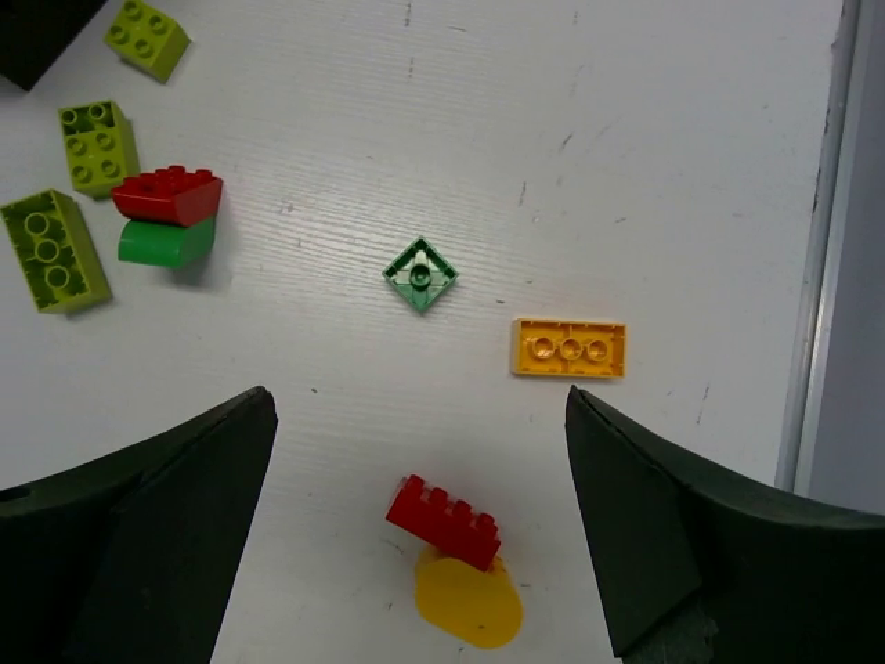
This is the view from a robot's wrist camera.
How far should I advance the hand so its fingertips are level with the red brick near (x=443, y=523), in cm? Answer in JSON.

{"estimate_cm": 3}

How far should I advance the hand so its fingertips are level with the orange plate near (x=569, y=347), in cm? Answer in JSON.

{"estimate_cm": 12}

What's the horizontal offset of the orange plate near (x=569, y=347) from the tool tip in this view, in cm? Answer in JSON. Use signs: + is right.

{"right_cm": 8}

